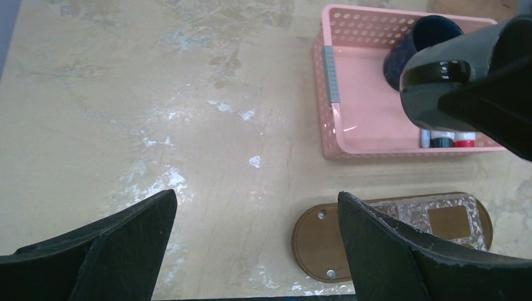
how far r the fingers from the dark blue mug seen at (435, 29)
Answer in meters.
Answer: That's about 0.423 m.
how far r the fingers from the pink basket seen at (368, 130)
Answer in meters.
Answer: That's about 0.331 m.
